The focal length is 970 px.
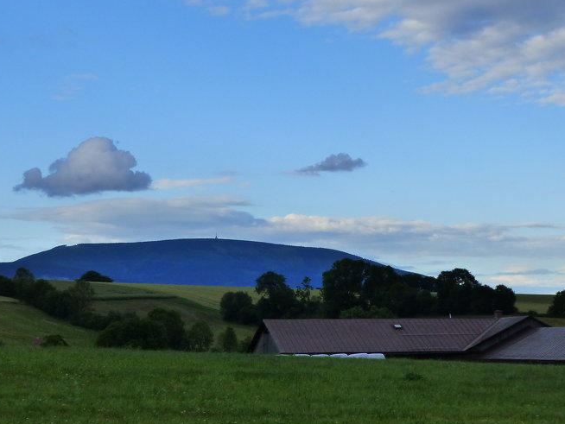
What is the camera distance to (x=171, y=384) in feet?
103

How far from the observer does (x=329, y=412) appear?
27210mm

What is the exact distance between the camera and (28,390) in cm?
2872

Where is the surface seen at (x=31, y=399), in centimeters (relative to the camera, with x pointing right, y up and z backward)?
(-690, -515, -2713)

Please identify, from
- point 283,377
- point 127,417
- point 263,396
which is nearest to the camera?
point 127,417

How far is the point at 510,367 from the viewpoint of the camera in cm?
4278

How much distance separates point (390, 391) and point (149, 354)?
45.2 feet

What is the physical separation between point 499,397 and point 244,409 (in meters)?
9.68

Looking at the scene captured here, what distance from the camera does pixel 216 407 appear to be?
27.2 metres

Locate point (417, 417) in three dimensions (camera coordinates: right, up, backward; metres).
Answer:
(3.71, -5.64, -26.93)

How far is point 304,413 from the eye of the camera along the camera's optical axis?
2688cm

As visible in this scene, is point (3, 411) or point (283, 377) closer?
point (3, 411)

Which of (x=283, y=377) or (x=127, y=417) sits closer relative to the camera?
(x=127, y=417)

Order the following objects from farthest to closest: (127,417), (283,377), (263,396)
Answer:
(283,377), (263,396), (127,417)

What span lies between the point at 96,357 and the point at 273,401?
12099 millimetres

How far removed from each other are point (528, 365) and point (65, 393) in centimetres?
2374

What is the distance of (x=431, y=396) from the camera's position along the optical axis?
103 feet

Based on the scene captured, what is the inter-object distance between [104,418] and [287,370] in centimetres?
1352

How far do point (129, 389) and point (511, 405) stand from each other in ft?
38.5

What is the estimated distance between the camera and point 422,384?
34.7m

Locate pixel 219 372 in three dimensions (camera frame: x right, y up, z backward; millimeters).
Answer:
(-2244, -5761, -35264)

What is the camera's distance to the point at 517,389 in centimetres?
3444

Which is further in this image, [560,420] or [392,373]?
[392,373]
